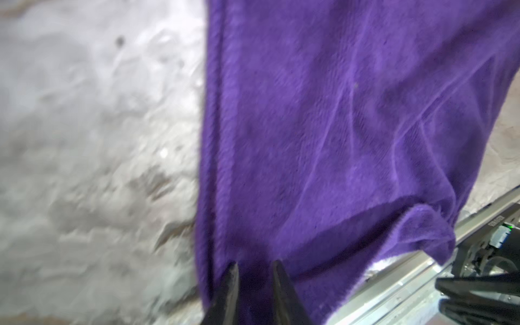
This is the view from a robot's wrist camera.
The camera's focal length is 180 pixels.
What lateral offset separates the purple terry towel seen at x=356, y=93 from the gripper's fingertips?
0.055 m right to line up with the purple terry towel seen at x=356, y=93.
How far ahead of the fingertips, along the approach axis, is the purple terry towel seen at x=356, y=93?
0.039 m along the approach axis.
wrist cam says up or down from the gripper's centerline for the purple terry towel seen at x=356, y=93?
I'd say up.
